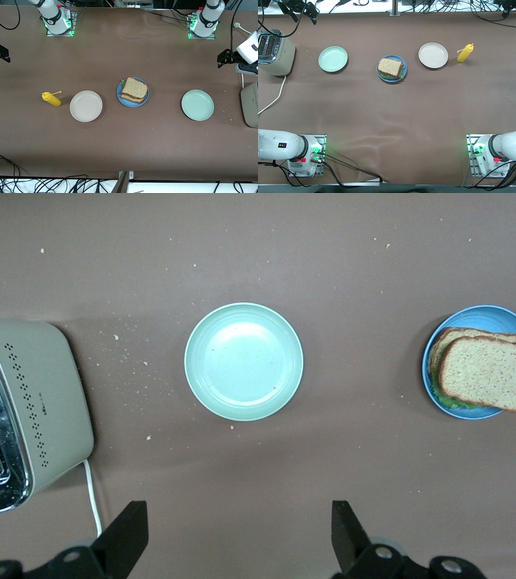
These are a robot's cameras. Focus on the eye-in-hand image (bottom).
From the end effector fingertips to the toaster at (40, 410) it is 38.0 centimeters.
